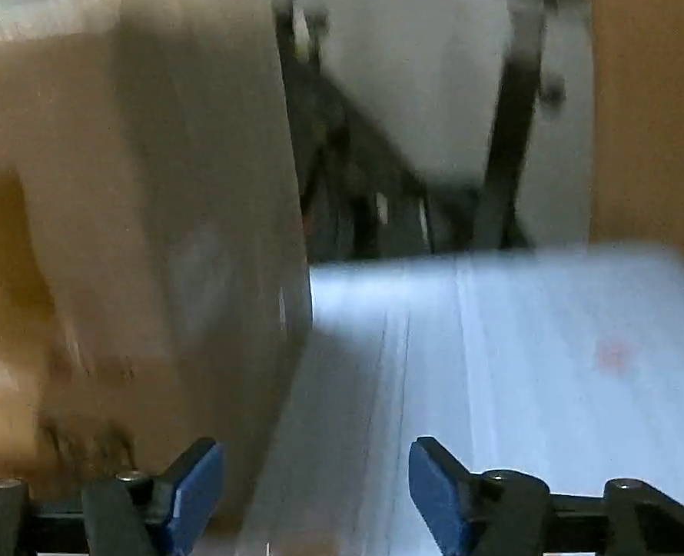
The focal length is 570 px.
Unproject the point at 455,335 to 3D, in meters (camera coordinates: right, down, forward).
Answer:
(0.072, 0.036, 0.360)

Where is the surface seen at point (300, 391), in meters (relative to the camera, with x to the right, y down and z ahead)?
(-0.024, 0.065, 0.323)

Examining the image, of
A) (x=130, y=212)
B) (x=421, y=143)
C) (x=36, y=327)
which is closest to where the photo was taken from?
(x=130, y=212)

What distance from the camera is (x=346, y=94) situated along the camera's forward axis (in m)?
1.139

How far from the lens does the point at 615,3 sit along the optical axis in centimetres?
42.7

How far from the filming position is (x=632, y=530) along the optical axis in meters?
0.069

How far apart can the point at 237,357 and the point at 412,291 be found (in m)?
0.204

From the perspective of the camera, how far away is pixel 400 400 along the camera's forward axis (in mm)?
308

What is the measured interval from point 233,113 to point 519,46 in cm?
72.9

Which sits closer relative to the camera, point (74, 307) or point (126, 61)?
point (126, 61)

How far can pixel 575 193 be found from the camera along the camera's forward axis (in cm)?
103.1

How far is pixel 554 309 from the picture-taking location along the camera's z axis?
0.376 m

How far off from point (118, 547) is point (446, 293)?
1.200ft

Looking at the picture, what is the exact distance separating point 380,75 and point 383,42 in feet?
0.276

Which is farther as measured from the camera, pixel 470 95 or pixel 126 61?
pixel 470 95

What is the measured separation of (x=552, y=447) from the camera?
0.257 m

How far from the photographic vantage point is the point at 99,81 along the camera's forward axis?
152mm

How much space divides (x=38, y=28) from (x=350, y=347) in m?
0.265

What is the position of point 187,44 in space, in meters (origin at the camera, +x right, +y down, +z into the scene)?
(-0.054, -0.083, 0.187)

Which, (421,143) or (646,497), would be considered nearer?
(646,497)

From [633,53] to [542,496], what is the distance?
0.479 metres

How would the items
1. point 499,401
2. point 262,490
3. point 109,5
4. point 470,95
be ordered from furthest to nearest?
point 470,95 > point 499,401 > point 262,490 > point 109,5

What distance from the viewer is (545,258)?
1.481 feet
